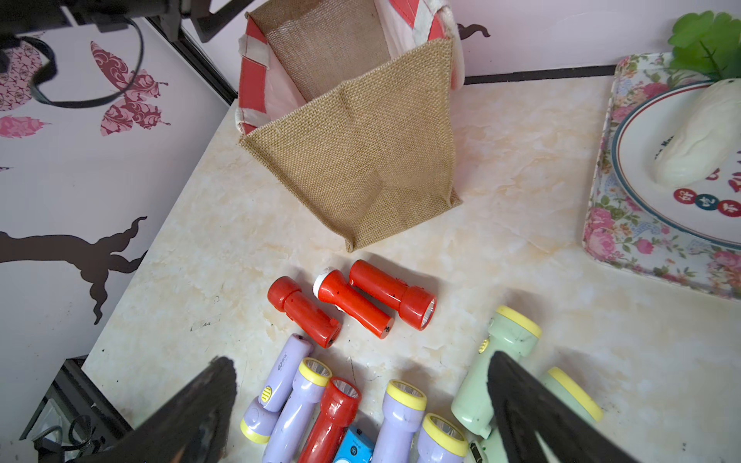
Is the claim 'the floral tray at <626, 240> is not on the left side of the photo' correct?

Yes.

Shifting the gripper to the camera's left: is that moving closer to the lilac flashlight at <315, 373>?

Yes.

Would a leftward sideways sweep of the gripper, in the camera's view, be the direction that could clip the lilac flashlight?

Yes.

